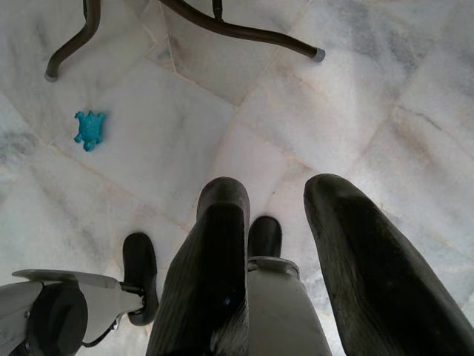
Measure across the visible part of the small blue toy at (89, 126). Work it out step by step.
Actual size ~ 9.2 cm
Edges: (88, 151), (90, 110)
Size in the image = sqrt((90 - 88)**2 + (151 - 110)**2) = 41 px
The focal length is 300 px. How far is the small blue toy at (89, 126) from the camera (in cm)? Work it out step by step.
Distance from the camera = focal length * actual size / size in the image = 300 * 9.2 / 41 = 67.3 cm
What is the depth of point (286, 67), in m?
0.651
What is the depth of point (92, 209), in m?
0.676
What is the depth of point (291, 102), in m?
0.645
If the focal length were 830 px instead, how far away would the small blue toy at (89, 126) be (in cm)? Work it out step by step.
Distance from the camera = focal length * actual size / size in the image = 830 * 9.2 / 41 = 186.2 cm
